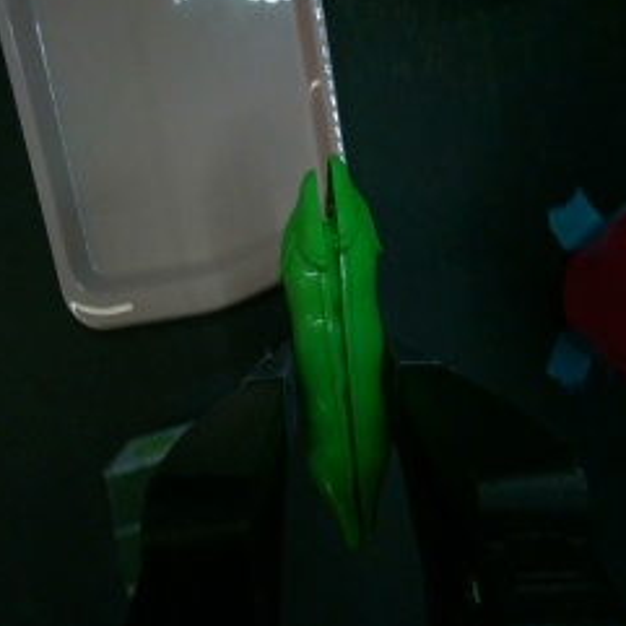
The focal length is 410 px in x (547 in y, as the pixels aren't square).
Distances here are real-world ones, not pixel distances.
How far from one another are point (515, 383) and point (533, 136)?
104 mm

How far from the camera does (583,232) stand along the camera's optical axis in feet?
0.747

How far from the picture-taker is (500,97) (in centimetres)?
21.7

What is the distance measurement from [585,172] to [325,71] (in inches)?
6.04

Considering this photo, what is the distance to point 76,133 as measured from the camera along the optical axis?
19.6 centimetres

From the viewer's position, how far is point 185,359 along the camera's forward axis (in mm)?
218

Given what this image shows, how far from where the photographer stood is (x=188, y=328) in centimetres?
21.7

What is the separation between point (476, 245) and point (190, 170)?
0.504ft

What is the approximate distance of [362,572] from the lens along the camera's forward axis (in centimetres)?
23.9

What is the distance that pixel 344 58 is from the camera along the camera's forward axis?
20.6 centimetres

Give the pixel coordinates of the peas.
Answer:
[331,344]

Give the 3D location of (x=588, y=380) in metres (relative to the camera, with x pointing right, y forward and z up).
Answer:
(0.162, 0.236, -0.030)

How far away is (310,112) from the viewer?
20.4 centimetres

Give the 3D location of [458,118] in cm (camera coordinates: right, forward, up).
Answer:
(7.8, 21.5, 7.8)

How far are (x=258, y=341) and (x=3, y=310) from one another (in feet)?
0.422
